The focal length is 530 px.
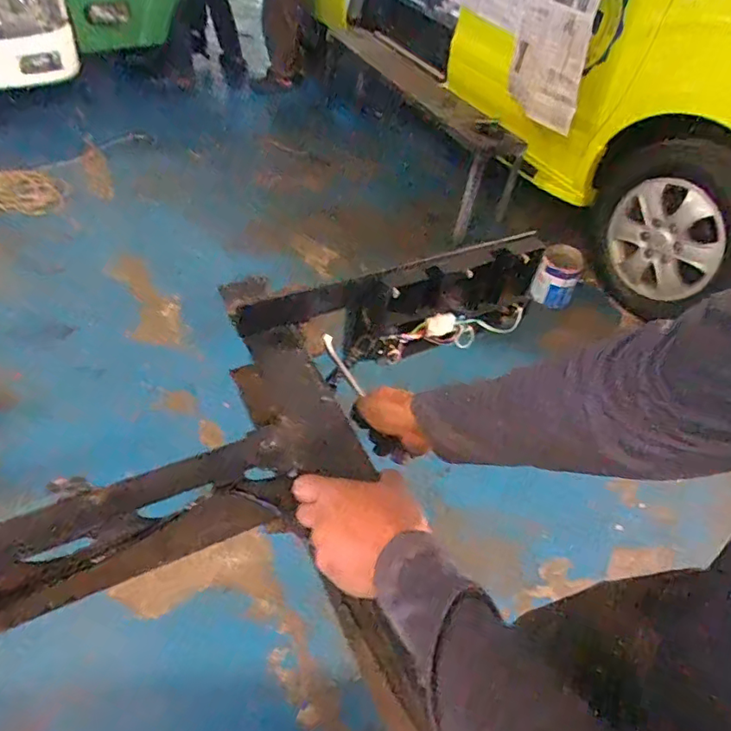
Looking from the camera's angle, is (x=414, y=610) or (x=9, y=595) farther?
(x=9, y=595)

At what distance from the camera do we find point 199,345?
1833 millimetres

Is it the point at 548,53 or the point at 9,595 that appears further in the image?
the point at 548,53

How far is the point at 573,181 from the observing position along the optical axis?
2.437 meters

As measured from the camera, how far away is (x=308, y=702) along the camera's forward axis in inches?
45.50

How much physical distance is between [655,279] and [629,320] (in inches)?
7.34

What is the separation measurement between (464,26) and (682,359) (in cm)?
243.7

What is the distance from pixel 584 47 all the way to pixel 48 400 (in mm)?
2167

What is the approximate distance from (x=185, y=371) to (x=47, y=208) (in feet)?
4.282

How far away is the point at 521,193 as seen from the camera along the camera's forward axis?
261.1cm

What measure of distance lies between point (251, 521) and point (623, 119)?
8.452ft

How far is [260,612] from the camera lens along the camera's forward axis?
1.298 m

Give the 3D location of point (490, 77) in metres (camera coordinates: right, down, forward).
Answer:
(0.568, -1.311, 2.375)

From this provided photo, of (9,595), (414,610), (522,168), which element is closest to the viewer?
(414,610)

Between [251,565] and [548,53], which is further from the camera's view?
[548,53]

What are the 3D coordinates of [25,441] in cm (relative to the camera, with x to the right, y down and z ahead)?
(-101.1, 22.4, 162.2)

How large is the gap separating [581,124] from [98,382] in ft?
7.064

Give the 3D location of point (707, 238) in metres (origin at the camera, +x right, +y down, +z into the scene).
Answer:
(1.239, -0.462, 1.875)

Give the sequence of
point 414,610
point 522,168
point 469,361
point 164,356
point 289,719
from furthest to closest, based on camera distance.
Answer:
point 522,168 > point 164,356 > point 289,719 > point 469,361 > point 414,610

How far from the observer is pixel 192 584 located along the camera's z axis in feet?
4.272

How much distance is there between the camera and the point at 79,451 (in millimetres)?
1683

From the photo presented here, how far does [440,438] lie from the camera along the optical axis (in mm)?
542

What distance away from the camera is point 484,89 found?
2512mm
